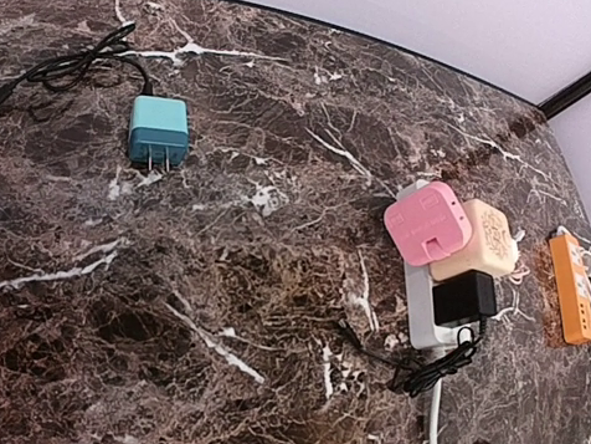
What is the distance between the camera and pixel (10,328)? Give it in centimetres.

Around 21.1 cm.

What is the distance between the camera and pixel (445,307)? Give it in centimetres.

Around 33.2 cm.

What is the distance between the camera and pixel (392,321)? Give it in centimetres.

Around 35.5 cm.

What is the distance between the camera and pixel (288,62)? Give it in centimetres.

Around 42.4 cm.

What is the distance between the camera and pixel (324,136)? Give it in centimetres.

Around 40.3 cm.

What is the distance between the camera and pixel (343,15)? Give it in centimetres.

Around 51.5 cm.

